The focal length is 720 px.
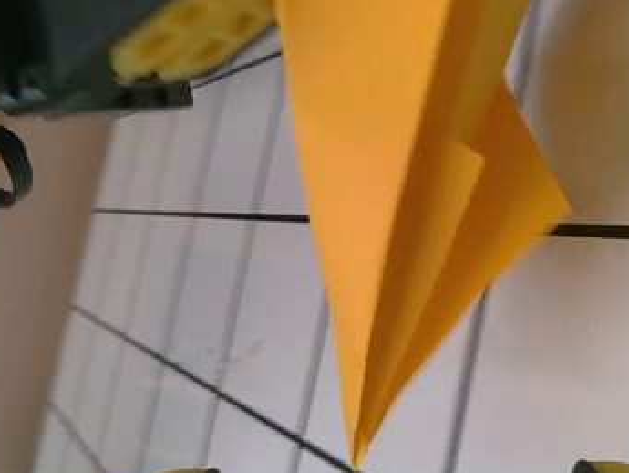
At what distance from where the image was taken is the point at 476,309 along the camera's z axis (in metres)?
0.241

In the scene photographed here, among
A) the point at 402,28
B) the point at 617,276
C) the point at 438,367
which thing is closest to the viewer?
the point at 402,28

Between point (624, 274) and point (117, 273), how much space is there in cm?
51.5

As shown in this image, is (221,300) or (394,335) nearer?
(394,335)

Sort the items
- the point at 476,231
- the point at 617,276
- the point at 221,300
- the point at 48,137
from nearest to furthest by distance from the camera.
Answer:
the point at 476,231 → the point at 617,276 → the point at 221,300 → the point at 48,137

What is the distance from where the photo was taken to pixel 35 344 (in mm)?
781

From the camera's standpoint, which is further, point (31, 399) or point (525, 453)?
point (31, 399)

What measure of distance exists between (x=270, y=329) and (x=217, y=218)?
0.121 metres

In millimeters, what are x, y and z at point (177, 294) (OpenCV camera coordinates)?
(-92, 40, 499)

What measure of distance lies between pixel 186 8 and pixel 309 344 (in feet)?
0.683

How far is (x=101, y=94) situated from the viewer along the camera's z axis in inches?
6.76

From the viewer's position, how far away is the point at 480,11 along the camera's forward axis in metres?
0.138

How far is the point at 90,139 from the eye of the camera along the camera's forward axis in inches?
31.35

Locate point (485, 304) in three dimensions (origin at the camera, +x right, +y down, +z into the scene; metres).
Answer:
(0.058, 0.023, 0.237)

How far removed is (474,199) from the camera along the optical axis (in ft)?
0.536

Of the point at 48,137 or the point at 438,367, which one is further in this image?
the point at 48,137

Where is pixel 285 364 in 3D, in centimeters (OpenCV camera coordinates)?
(-1.3, 6.1, 34.8)

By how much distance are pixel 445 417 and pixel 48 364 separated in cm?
63.7

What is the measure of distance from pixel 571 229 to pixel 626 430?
0.062 metres

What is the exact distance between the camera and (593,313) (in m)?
0.199

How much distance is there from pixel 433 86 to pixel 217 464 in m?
0.299

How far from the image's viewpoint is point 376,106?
149mm

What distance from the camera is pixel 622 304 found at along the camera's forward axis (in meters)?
0.191
